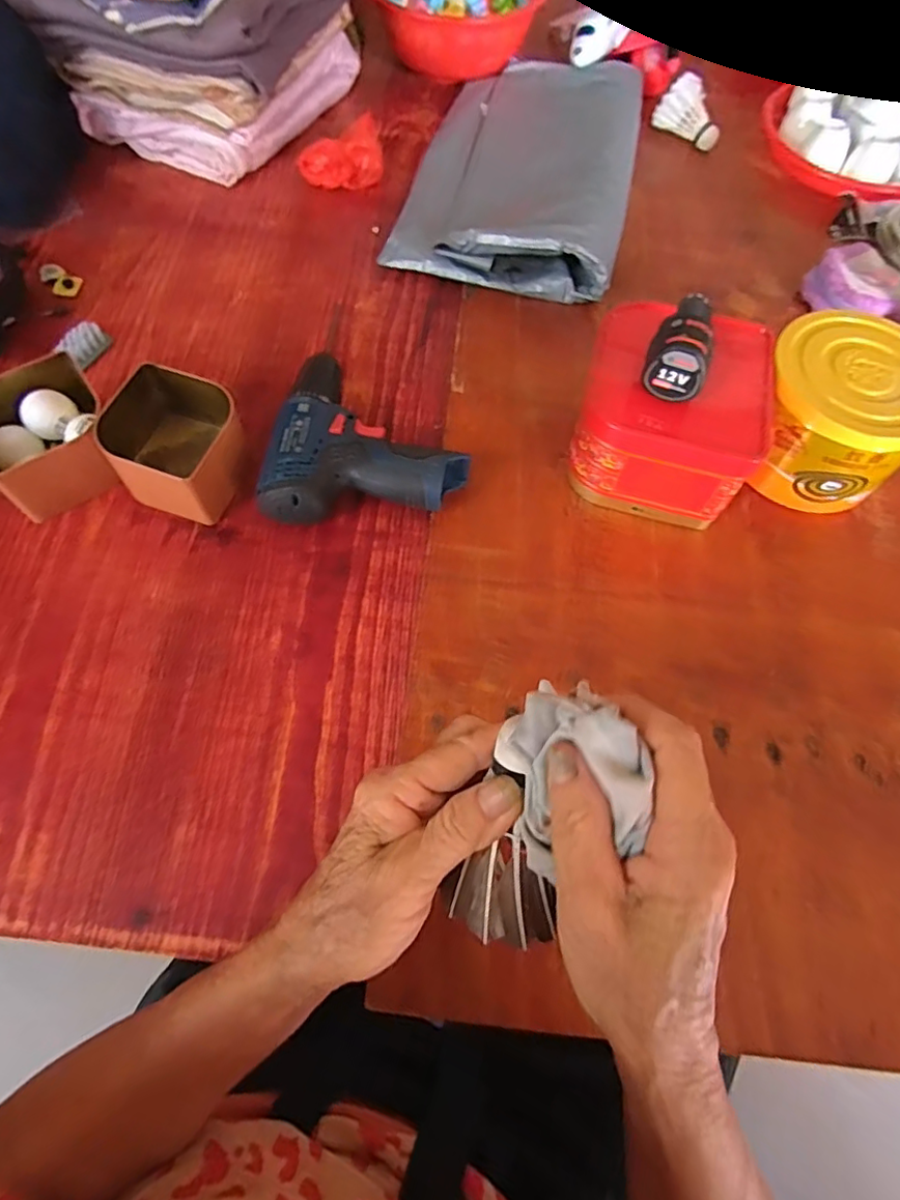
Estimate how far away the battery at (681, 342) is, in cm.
44.1
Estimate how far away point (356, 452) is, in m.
0.487
